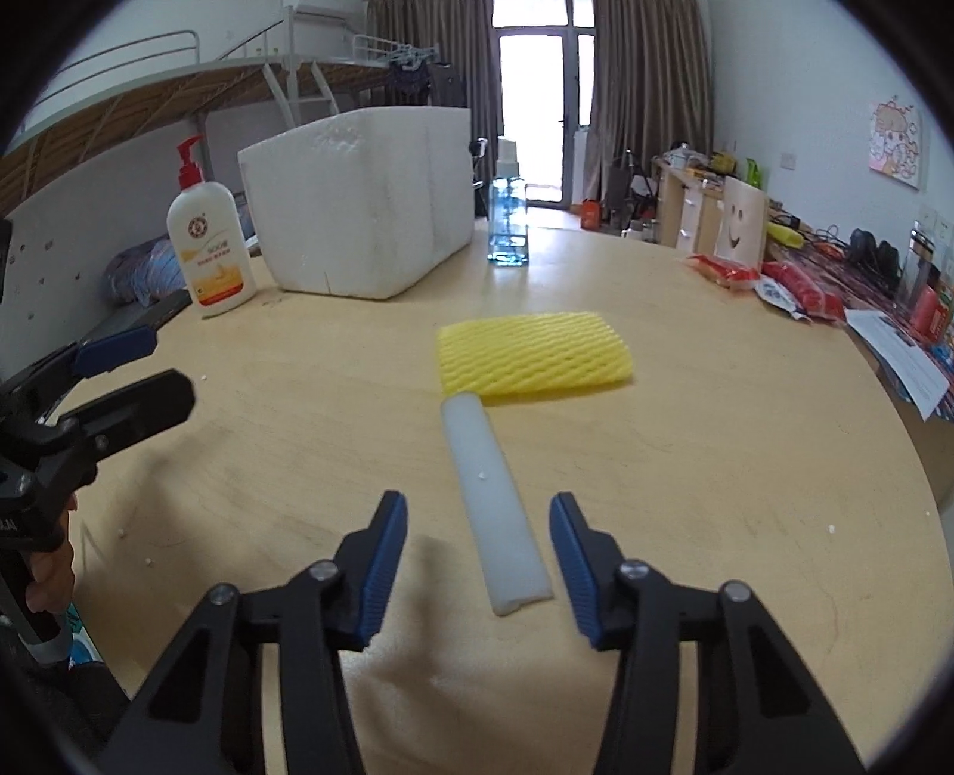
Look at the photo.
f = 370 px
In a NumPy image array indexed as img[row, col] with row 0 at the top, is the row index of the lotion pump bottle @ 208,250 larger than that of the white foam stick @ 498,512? no
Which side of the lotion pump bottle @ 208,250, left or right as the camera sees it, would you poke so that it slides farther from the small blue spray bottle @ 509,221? right
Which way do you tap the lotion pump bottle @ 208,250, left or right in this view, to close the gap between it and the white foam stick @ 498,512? right
